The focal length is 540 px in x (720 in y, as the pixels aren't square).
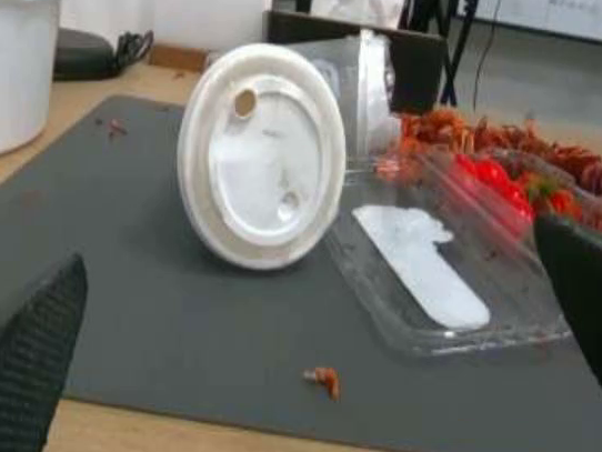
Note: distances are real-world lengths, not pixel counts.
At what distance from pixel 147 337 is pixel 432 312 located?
5.69 inches

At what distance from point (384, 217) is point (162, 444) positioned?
8.80 inches

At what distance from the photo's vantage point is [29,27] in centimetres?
35.2

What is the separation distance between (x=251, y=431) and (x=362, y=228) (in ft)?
0.579

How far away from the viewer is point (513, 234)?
1.100 feet

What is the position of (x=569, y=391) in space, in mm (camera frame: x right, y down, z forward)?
(117, 54, 248)

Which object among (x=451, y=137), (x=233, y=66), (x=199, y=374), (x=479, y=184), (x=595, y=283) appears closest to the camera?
(x=595, y=283)

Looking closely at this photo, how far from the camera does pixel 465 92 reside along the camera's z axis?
2692mm

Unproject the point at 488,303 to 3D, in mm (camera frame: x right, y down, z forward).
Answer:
(98, 30, 294)

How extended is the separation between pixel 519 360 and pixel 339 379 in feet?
0.303

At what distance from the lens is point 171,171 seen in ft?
1.295

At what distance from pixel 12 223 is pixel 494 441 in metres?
0.256

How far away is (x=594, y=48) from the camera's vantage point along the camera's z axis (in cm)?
266.5

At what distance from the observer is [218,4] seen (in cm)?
71.6

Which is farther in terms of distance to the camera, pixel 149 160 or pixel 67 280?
pixel 149 160

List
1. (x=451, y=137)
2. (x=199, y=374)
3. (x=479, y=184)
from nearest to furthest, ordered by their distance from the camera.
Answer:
1. (x=199, y=374)
2. (x=479, y=184)
3. (x=451, y=137)

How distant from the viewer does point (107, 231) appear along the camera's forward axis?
0.994 ft

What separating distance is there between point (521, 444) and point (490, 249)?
0.139m

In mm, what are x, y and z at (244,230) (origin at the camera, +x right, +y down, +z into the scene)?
(-29, 1, 274)

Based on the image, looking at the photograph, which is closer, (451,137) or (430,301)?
(430,301)

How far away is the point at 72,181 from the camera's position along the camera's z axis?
0.355 metres

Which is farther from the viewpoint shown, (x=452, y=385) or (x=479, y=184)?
(x=479, y=184)

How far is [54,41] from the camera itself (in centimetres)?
40.0
